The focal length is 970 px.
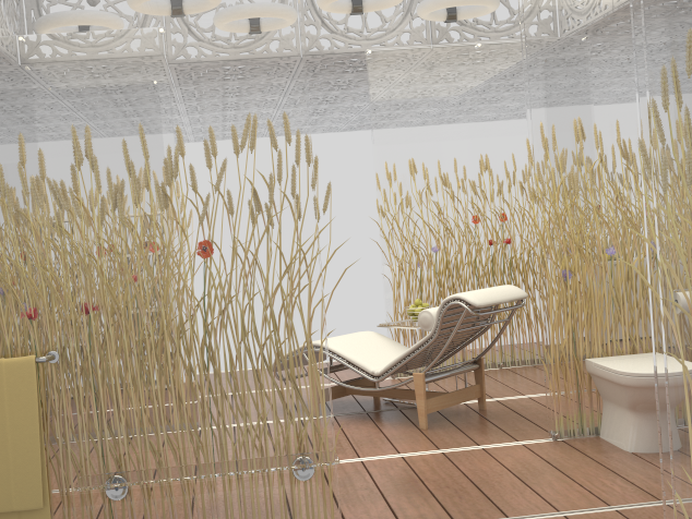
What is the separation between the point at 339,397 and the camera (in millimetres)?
6570

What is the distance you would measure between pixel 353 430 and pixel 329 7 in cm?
362

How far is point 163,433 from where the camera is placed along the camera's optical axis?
3.76 metres

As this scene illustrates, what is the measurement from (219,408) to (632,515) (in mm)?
1718

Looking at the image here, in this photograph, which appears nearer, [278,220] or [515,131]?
[278,220]

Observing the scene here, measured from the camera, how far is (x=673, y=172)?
2678 mm

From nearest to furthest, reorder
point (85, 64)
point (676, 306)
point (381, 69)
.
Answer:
point (676, 306) → point (85, 64) → point (381, 69)

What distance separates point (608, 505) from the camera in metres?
4.12

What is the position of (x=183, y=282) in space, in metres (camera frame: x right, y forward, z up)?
(-0.63, 3.75, -0.09)

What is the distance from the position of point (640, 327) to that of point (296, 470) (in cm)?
238

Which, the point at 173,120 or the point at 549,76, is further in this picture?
the point at 549,76

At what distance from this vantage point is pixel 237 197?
3.77 metres

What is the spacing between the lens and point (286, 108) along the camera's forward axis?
3.78 m

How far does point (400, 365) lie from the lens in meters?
5.90

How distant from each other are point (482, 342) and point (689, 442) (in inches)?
200

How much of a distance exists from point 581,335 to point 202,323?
7.79ft

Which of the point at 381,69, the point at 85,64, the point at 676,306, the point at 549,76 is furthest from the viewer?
the point at 381,69

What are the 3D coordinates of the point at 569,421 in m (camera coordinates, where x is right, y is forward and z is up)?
(1.21, 5.27, -0.88)

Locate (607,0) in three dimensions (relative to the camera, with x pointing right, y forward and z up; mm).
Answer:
(1398, 5236, 1388)

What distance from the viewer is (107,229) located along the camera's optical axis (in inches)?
146

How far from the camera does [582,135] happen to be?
5.24m

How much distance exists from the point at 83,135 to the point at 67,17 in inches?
17.7

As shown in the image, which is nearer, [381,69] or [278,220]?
[278,220]
